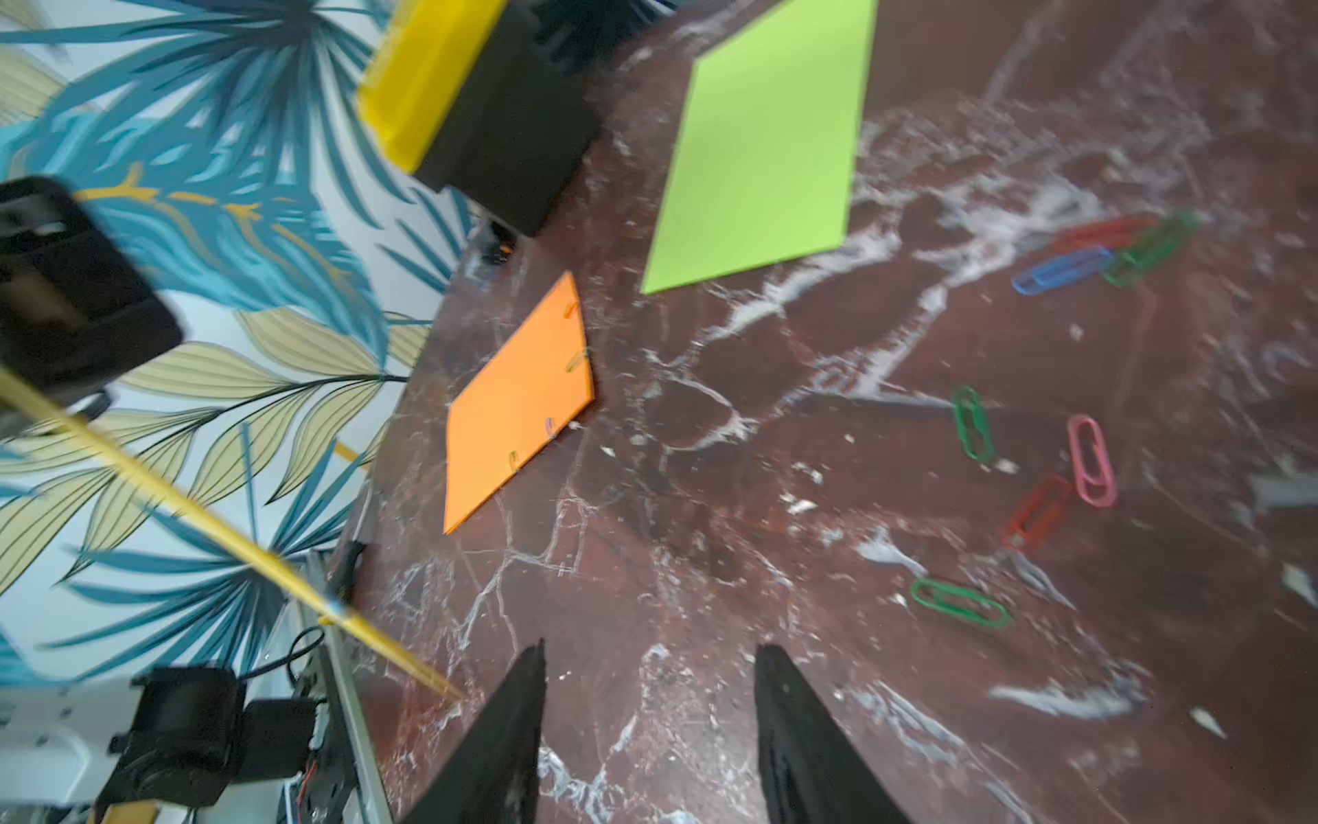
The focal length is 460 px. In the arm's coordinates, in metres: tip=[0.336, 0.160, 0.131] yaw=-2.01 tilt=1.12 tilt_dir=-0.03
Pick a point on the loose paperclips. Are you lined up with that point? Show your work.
Loose paperclips: at (1091, 461)
Going straight down, the gripper lands at: (853, 677)
Error right in the picture ≈ 0.091 m
Error up in the picture ≈ 0.058 m
Picture right, in the arm's axes = (cos(yaw), sin(yaw)) = (cos(-2.01), sin(-2.01)) = (-0.425, -0.905)
Picture up, in the arm's axes = (-sin(yaw), cos(yaw)) = (0.905, -0.425)
Move = error right × picture right + error up × picture up = 0.091 × (-0.425, -0.905) + 0.058 × (0.905, -0.425) = (0.014, -0.107) m
Goal = tip + move = (0.336, 0.160) + (0.014, -0.107) = (0.350, 0.053) m
Length of the move = √(0.014² + (-0.107)²) = 0.108 m
Lined up (within 0.02 m)? 0.108 ≥ 0.02, so no
